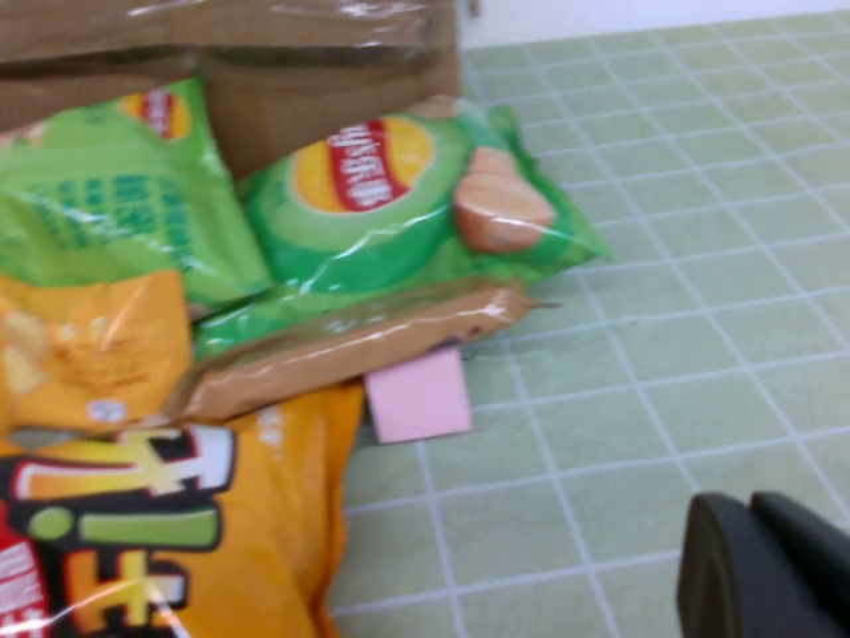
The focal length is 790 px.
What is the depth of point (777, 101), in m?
0.52
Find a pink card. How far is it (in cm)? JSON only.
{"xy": [419, 396], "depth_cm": 29.7}
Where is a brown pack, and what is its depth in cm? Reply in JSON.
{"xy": [347, 346], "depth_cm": 27.8}
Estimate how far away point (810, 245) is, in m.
0.40
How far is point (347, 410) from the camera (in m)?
0.29
